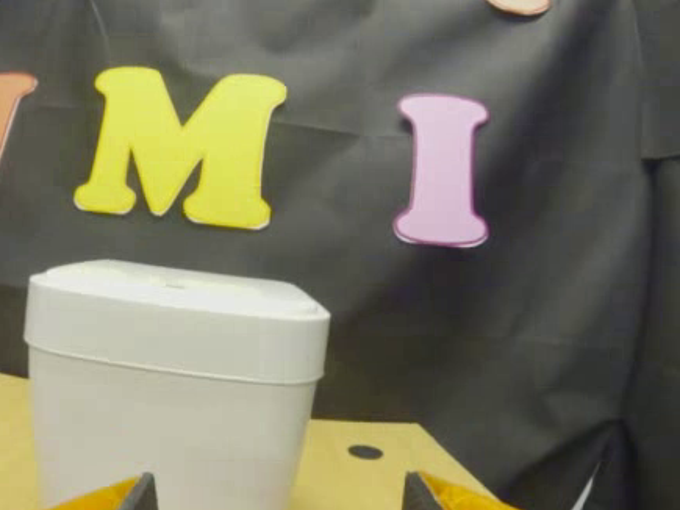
Which has the lower depth value, point 200,437 or point 36,96? Closer: point 200,437
Camera distance of point 225,398? I need it in centimeters. Somewhere near 28.0 centimetres.
What's the as-the-crow-flies distance from point 225,398 to point 254,210? I need it in centimeters. I'd say 59.3 centimetres.
How far does the camera sit from point 263,224? I need it in centimeters. 84.4 centimetres, roughly.
Now find how far point 36,96 is from point 314,118. I need it in centimeters. Roughly 53.5 centimetres.
Any idea how far point 568,147 is from point 200,437? I need it in centimeters. It's about 86.7 centimetres.
